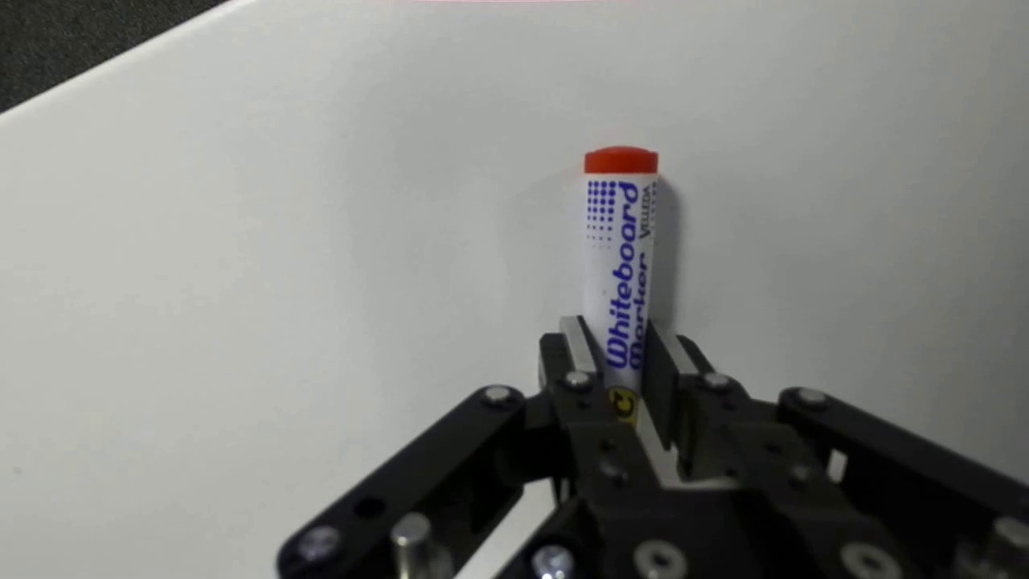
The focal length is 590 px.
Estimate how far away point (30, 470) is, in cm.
21.0
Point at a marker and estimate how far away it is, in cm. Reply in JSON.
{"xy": [619, 249], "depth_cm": 15.7}
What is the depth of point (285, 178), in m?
0.18
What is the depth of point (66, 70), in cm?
109.5
